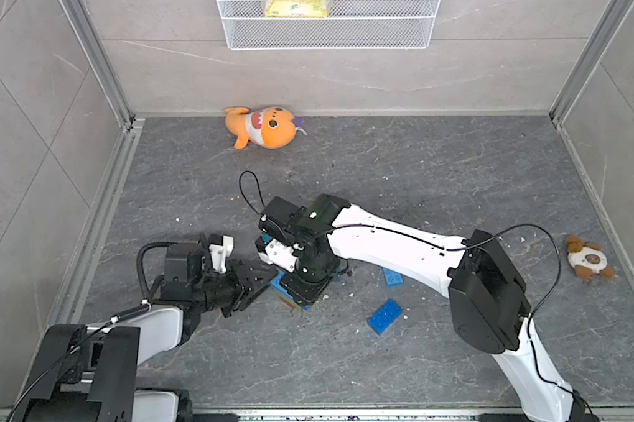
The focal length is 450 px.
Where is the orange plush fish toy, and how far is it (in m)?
(273, 128), 1.085 m
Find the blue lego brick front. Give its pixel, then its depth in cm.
(386, 315), 86.8 cm
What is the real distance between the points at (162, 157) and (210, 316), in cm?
44.5
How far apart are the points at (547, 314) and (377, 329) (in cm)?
33.9
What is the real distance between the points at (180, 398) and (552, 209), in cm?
86.7
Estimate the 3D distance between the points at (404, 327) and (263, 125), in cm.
55.0
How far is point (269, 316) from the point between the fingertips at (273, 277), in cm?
7.8
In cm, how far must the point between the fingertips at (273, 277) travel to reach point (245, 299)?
8.9
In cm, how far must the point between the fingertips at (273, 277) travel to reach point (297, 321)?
9.6
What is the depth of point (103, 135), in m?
1.173
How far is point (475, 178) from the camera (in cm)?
110.0
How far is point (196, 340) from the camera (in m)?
0.860
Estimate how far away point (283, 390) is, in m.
0.806
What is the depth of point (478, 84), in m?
1.196
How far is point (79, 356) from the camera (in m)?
0.489
